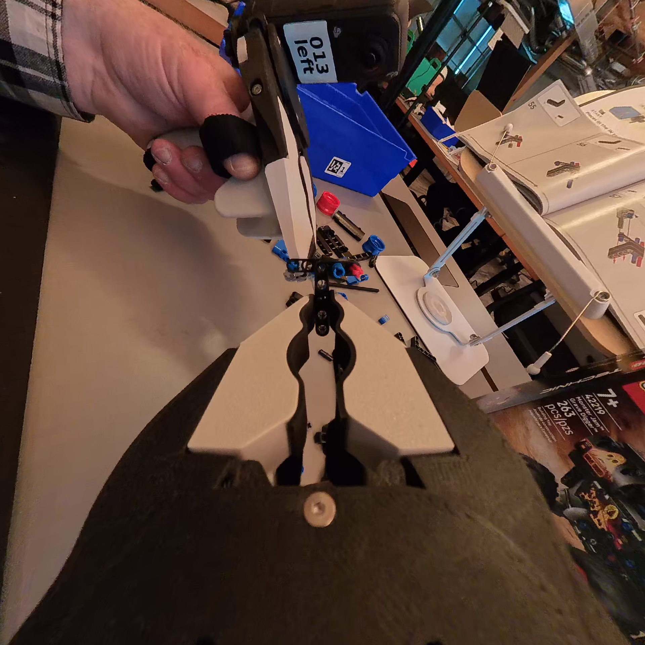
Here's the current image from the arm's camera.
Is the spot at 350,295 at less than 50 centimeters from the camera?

yep

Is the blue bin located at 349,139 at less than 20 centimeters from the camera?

nope

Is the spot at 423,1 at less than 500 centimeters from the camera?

yep

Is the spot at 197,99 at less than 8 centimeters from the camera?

nope

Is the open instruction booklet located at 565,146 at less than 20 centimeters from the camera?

nope

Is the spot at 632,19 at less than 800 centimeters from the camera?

yep

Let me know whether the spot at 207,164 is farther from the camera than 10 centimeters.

yep

